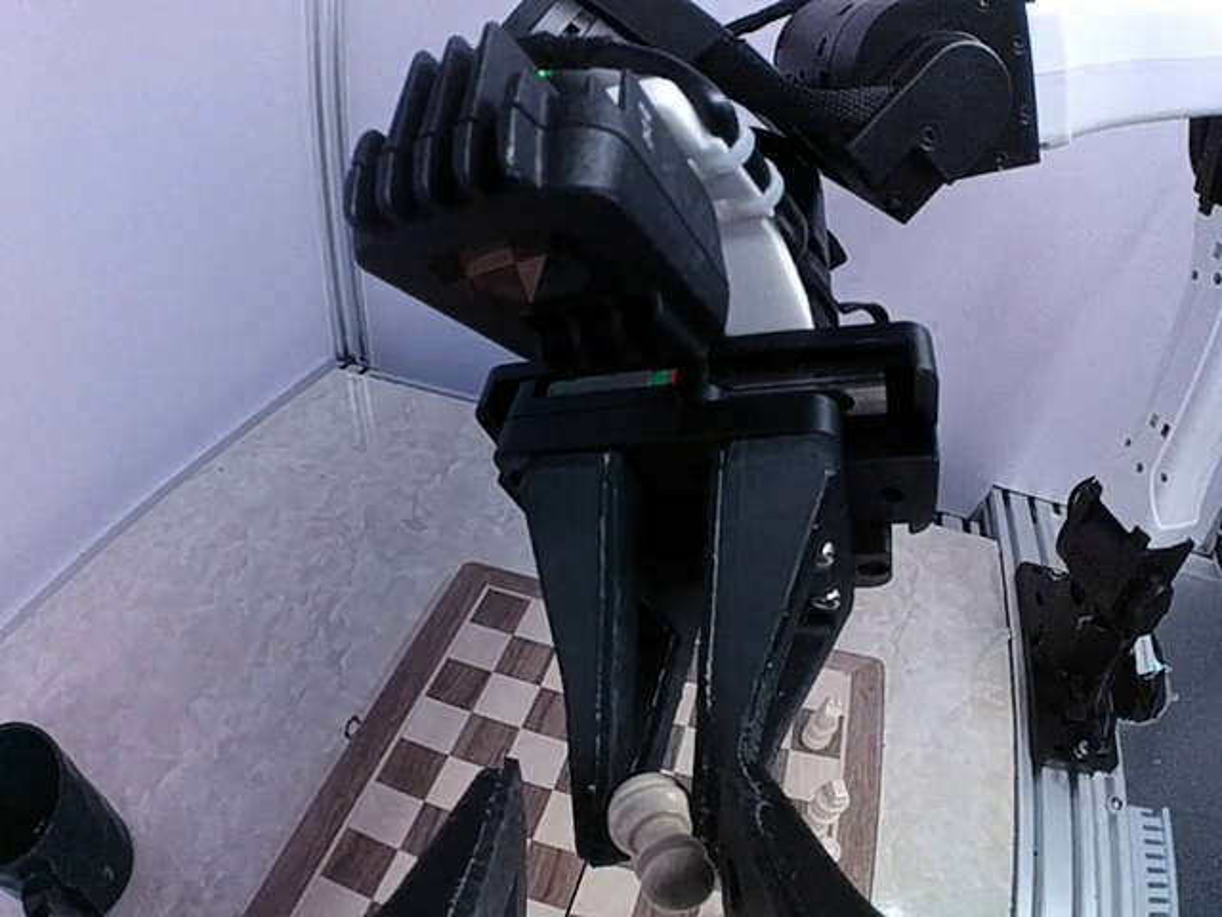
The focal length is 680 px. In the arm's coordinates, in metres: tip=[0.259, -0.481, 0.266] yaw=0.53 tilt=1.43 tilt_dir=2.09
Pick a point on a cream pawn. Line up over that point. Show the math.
Cream pawn: at (669, 841)
Spot straight below the gripper: (618, 826)
Offset right in the image ≈ 0.008 m
Offset up in the image ≈ -0.005 m
Image right, in the arm's axes = (cos(yaw), sin(yaw)) = (cos(0.53), sin(0.53)) = (0.863, 0.506)
Image up, in the arm's axes = (-sin(yaw), cos(yaw)) = (-0.506, 0.863)
Move = offset right * image right + offset up * image up = 0.008 * (0.863, 0.506) + (-0.005) * (-0.506, 0.863) = (0.009, 0.000) m
Goal = tip + move = (0.259, -0.481) + (0.009, 0.000) = (0.268, -0.481) m
Length of the move = sqrt(0.009^2 + 0.000^2) = 0.009 m
Lined up before the move (within 0.02 m)? 0.009 < 0.02, so yes
